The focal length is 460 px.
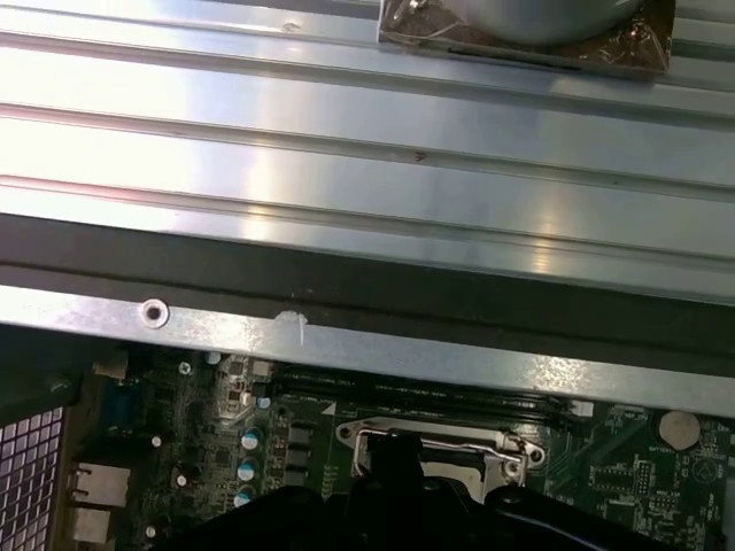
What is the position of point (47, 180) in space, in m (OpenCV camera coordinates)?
(-0.178, -0.056, 0.250)

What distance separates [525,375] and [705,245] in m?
0.244

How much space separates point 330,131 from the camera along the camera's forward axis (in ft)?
0.840

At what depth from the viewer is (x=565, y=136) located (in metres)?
0.256

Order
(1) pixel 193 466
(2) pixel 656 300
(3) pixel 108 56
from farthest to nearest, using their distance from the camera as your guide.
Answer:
(3) pixel 108 56
(1) pixel 193 466
(2) pixel 656 300

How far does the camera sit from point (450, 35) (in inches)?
9.79

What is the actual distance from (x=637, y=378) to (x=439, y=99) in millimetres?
216

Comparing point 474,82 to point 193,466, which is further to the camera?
point 474,82

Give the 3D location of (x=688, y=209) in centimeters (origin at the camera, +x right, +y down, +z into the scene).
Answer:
(18.2, -4.1, 25.4)

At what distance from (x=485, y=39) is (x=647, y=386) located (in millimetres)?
231

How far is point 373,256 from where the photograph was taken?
255 millimetres

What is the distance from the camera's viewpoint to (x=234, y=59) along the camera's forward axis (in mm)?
255

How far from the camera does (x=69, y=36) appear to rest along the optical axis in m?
0.247

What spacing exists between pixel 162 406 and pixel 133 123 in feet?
0.511

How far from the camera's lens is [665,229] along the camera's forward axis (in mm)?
254

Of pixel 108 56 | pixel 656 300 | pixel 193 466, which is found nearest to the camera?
pixel 656 300

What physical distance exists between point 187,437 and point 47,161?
17.1cm

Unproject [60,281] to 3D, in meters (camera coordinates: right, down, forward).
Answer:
(-0.052, 0.000, 0.077)

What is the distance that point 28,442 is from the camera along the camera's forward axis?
0.170m

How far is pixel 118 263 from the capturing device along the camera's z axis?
0.076 meters

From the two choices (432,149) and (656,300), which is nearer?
(656,300)

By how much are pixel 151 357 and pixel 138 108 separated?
138 millimetres

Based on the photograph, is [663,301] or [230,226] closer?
[663,301]
